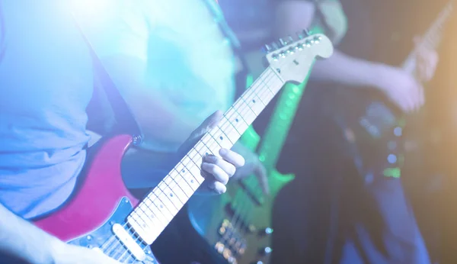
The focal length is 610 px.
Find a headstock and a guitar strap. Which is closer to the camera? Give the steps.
Headstock: pixel (298, 55), depth: about 124.3 cm
Guitar strap: pixel (113, 99), depth: about 109.2 cm
Depths: 109.2 < 124.3
Answer: guitar strap
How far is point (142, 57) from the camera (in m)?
1.121
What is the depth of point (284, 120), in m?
1.300
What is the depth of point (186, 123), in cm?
117.0
